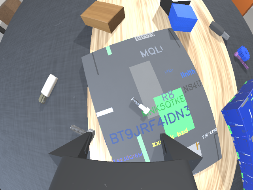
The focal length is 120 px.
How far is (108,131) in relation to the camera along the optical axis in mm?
138

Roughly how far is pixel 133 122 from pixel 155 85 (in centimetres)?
5.2

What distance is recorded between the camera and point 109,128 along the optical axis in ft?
0.453

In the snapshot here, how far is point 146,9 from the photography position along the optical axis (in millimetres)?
178

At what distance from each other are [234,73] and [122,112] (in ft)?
0.673

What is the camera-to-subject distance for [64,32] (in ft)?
0.616

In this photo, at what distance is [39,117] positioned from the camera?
16.4cm

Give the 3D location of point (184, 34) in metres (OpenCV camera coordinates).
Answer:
(0.097, -0.101, 0.163)

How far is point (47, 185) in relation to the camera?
142mm

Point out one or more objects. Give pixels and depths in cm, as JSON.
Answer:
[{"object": "block", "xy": [103, 16], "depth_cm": 15.0}, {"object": "book", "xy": [157, 89], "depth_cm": 14.1}, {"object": "cube", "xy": [168, 2], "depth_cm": 14.6}, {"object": "plug", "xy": [48, 88], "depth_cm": 15.8}, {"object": "bolt", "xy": [141, 106], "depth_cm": 13.3}]

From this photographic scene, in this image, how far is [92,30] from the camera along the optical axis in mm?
180

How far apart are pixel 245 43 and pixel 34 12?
0.589 metres

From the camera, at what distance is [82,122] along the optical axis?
0.511 feet

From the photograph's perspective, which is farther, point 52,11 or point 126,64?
point 52,11

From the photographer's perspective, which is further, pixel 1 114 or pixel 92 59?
pixel 1 114

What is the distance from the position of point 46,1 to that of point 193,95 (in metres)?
0.465

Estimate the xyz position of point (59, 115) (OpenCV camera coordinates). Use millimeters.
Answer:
(-103, 31, 161)

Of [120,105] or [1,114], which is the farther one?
[1,114]
